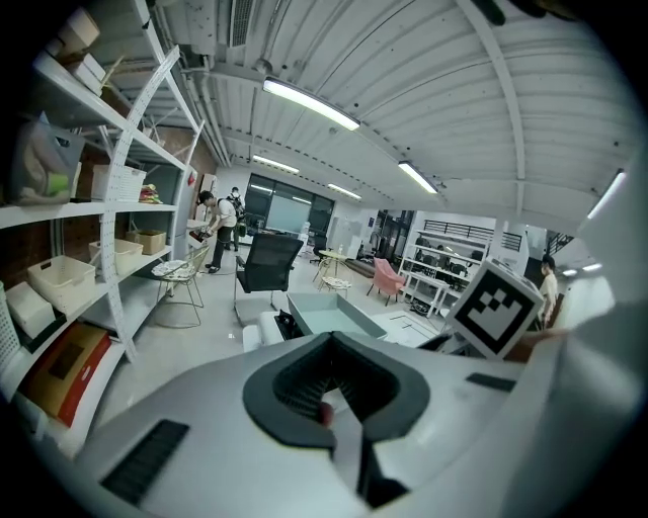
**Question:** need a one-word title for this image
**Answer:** Workshop

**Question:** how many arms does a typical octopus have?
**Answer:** A typical octopus has eight arms.

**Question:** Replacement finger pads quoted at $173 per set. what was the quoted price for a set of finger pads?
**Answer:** The finger pads were quoted at $173 per set.

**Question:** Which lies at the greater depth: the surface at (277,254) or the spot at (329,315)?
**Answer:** The surface at (277,254)

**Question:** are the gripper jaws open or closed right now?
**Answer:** The black jaws look mostly closed, with their tips close together.

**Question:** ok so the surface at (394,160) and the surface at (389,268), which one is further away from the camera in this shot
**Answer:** The surface at (389,268)

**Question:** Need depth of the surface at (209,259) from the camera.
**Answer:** Roughly 8.9 ft

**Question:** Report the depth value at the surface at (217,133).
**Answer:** Roughly 6.7 ft

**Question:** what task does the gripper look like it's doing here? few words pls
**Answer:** Handling a box with a black-and-white marker

